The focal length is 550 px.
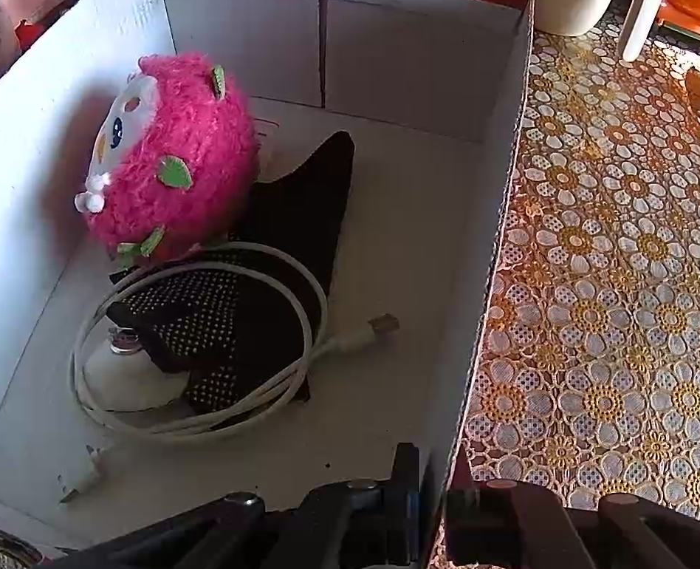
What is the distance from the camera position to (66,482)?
0.201 meters

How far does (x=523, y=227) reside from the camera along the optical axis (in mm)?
279

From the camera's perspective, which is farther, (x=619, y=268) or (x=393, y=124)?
(x=393, y=124)

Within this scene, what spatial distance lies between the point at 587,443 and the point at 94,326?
22.3cm

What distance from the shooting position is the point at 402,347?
236 mm

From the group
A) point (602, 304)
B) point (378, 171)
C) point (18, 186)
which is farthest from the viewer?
point (378, 171)

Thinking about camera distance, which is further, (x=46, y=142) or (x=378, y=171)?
(x=378, y=171)

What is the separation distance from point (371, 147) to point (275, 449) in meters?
0.169

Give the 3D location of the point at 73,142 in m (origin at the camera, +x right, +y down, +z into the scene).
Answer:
(-0.138, -0.070, 0.242)

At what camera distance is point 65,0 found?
0.330 m

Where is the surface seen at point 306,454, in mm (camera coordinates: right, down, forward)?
(-18, 67, 213)

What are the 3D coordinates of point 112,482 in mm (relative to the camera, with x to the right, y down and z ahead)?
(-102, 79, 205)

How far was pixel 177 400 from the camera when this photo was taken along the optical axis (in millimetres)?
208

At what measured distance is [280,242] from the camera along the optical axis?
10.03 inches

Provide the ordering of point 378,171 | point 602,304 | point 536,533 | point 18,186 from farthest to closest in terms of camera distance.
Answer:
point 378,171 > point 602,304 > point 18,186 > point 536,533

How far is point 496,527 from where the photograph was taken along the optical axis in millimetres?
84

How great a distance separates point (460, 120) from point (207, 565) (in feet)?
0.875

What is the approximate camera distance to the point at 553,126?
0.319m

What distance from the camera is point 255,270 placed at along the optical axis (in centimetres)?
24.2

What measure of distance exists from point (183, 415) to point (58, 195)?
0.414ft

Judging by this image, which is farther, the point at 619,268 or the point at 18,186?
the point at 619,268

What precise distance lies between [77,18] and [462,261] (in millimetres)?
216

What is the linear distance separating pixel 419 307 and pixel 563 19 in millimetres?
271
